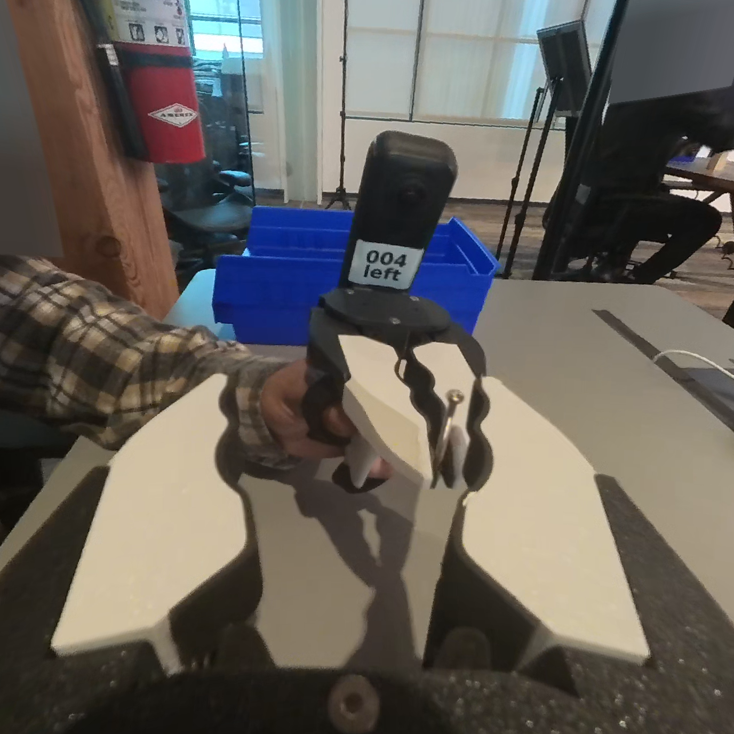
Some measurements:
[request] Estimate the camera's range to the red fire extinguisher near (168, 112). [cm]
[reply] around 63.7 cm
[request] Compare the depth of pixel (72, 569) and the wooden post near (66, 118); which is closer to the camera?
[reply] pixel (72, 569)
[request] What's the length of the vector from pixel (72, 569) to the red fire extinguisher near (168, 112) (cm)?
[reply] around 72.8 cm
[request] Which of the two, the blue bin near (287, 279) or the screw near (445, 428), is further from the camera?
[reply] the blue bin
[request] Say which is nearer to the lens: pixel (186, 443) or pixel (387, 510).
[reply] pixel (186, 443)
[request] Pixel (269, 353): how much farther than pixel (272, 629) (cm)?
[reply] around 25.8 cm
